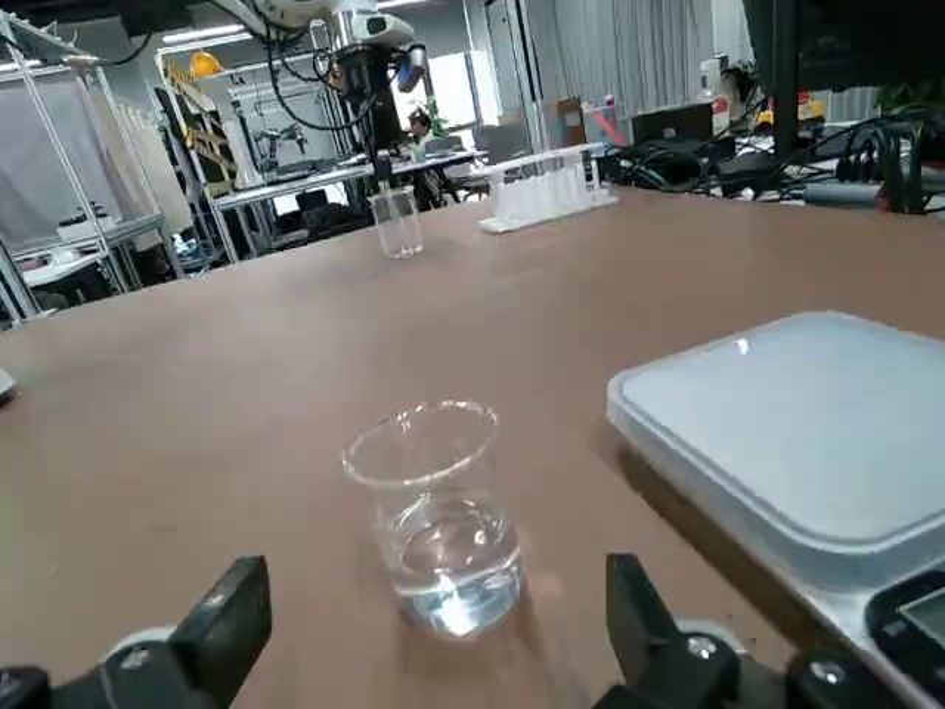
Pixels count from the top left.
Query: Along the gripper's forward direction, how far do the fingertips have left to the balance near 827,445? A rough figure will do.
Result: 2 in
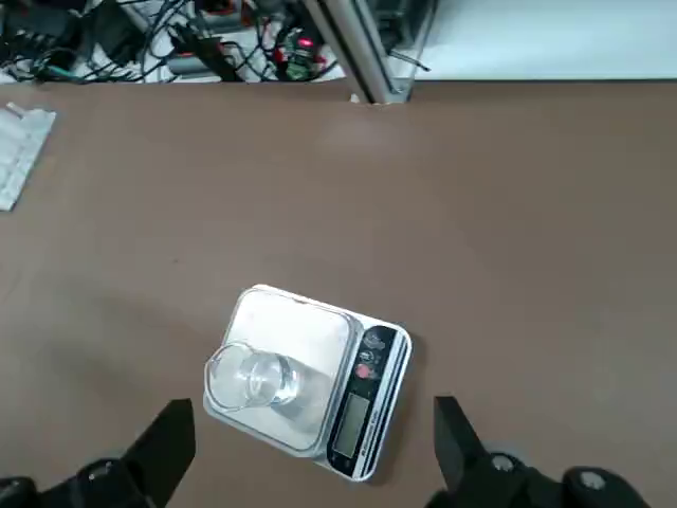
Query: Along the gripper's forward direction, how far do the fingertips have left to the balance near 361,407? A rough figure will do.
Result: 9 in
